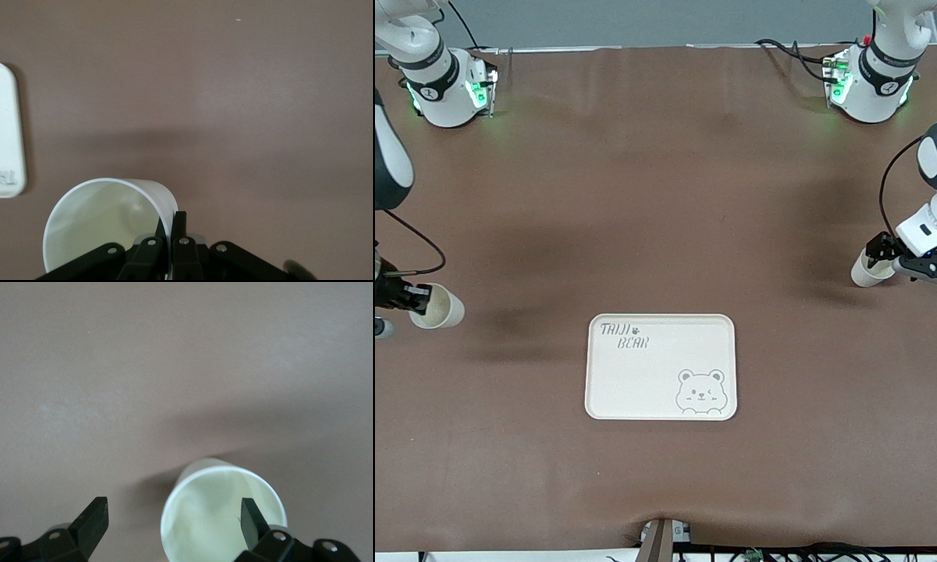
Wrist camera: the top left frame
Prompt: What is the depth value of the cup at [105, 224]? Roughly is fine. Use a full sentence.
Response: Seen from the camera, the cup at [105, 224] lies at a depth of 18 centimeters.

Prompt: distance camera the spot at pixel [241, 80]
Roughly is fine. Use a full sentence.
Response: Seen from the camera, the spot at pixel [241, 80] lies at a depth of 33 centimeters.

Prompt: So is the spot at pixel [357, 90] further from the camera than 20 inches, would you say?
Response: No.

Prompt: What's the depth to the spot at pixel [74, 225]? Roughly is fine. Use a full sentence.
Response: The estimated depth of the spot at pixel [74, 225] from the camera is 15 centimeters.

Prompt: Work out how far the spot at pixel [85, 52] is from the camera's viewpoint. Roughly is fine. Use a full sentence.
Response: From the lens, the spot at pixel [85, 52] is about 34 centimeters away.

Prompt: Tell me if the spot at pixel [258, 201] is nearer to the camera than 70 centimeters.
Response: Yes.

